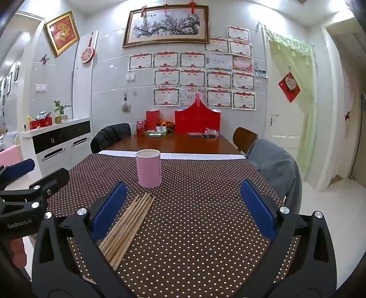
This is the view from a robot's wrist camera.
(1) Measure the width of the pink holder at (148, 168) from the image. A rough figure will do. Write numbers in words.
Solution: seven centimetres
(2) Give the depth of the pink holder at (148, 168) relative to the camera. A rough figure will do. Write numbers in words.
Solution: thirty-eight centimetres
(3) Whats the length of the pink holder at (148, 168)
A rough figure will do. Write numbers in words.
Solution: twelve centimetres
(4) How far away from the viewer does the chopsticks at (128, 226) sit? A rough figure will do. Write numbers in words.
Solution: twenty-three centimetres
